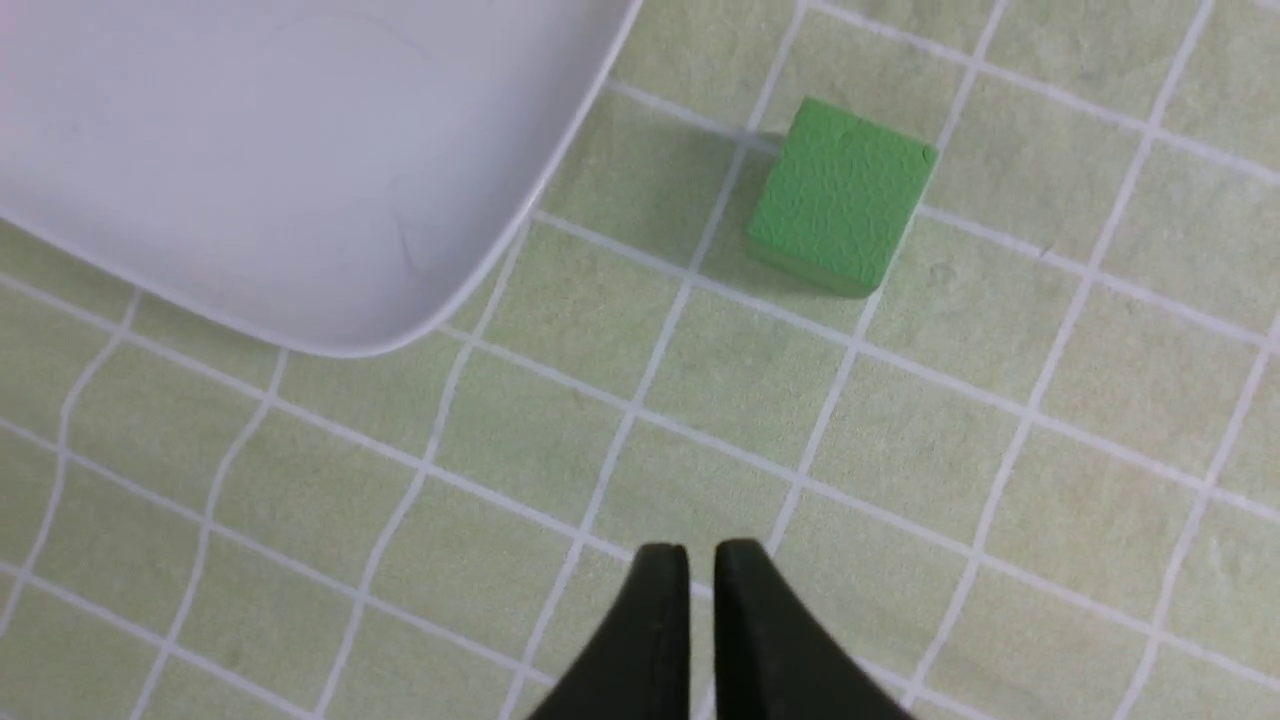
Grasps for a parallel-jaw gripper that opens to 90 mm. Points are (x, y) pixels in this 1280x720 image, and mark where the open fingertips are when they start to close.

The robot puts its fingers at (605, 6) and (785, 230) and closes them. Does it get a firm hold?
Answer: No

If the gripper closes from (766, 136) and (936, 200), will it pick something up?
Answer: Yes

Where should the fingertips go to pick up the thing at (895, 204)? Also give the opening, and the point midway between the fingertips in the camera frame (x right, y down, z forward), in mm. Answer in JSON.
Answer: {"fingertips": [[730, 173], [932, 257]], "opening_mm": 57, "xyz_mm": [45, -43, 240]}

